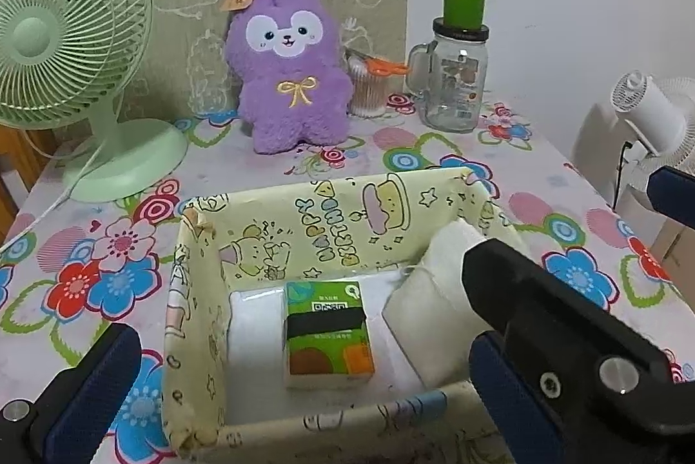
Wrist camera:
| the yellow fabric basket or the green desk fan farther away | The green desk fan |
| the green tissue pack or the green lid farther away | The green lid |
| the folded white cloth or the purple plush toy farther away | The purple plush toy |
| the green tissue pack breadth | 52 mm |
